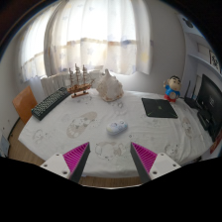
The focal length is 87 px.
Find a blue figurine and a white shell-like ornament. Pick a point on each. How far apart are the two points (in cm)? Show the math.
Blue figurine: pixel (174, 88), depth ≈ 50.8 cm
White shell-like ornament: pixel (109, 87), depth ≈ 52.7 cm
Difference in the image plane ≈ 48.2 cm
Depth difference = 52.7 − 50.8 = 1.9 cm
Distance = √(difference in the image plane² + depth difference²) = √(48.2² + 1.9²) = 48.2 cm
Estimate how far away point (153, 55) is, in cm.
65.7
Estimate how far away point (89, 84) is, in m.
0.607
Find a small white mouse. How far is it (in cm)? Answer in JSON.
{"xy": [118, 127], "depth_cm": 36.8}
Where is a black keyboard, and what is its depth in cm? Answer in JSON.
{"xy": [51, 102], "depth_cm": 46.4}
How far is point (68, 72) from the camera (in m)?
0.798
